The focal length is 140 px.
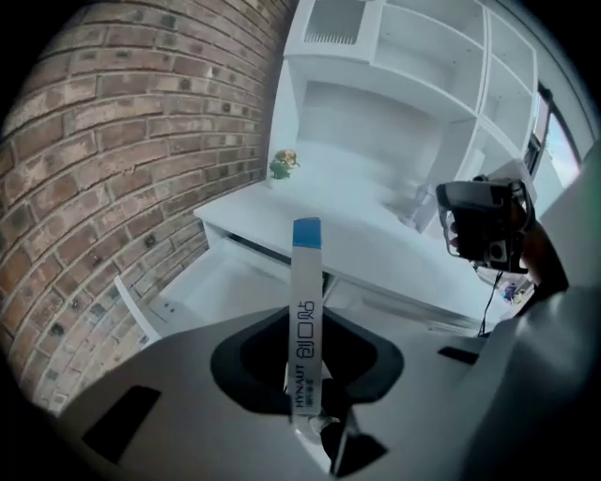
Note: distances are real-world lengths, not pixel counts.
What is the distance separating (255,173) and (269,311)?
2.189ft

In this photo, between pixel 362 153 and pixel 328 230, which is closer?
pixel 328 230

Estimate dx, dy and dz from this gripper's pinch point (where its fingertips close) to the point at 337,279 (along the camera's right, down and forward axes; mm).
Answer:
(64, 29, 173)

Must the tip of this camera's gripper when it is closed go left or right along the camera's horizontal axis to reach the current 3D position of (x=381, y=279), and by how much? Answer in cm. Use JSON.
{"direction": "right", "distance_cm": 15.1}

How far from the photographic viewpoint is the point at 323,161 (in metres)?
0.746

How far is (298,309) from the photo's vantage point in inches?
3.50

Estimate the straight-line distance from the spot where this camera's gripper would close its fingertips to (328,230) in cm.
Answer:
26.5

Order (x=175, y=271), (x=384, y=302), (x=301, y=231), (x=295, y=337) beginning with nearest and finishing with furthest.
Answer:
(x=295, y=337) → (x=301, y=231) → (x=384, y=302) → (x=175, y=271)

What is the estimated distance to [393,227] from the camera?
461 millimetres

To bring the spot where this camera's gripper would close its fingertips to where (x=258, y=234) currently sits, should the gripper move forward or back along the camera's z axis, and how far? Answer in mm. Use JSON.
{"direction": "forward", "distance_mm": 185}

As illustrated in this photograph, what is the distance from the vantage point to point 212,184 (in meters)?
0.467

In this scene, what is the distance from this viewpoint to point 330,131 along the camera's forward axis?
64.7 cm

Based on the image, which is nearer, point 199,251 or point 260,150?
point 199,251

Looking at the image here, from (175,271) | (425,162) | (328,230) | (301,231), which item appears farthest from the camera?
(425,162)

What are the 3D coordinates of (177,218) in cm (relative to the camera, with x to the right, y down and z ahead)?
(-40.8, -7.0, 37.5)

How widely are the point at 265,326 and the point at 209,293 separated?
0.390 m

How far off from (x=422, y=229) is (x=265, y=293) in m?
0.624

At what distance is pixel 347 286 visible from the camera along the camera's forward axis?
0.271 meters

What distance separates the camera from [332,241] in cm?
32.4

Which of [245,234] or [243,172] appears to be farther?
[243,172]

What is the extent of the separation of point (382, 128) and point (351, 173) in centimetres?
29.2

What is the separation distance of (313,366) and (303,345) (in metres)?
0.016

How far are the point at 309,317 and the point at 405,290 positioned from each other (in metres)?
0.263

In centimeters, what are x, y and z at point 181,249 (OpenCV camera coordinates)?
(-43.8, 3.5, 42.4)

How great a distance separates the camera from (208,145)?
37.5 cm

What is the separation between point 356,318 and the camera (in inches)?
13.04

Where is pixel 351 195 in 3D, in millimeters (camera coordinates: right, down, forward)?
(229, -205, 629)
